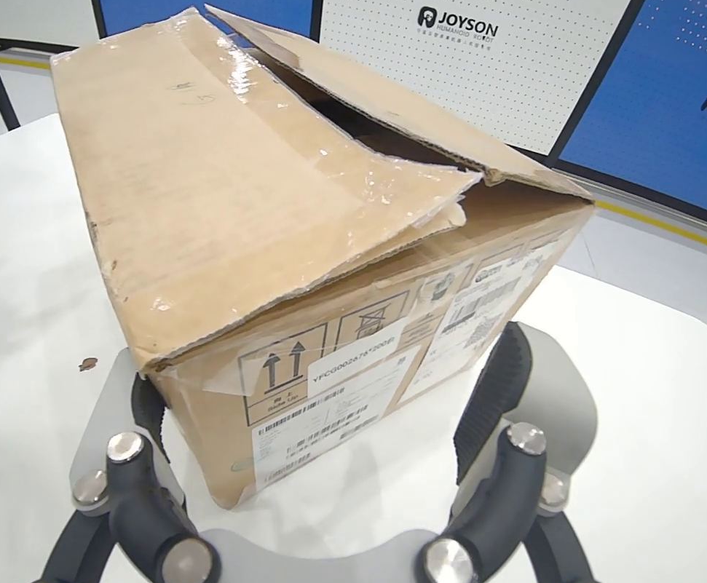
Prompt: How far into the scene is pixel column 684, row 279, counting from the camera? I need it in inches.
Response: roughly 66.7 in

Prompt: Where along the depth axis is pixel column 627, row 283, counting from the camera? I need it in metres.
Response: roughly 1.584 m

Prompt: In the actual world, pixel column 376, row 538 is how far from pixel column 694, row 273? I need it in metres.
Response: roughly 2.289 m

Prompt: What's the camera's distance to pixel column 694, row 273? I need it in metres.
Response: roughly 1.756 m

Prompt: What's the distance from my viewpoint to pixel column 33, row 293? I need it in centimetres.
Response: roughly 30.0 cm

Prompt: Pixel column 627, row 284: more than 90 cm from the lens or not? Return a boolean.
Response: true

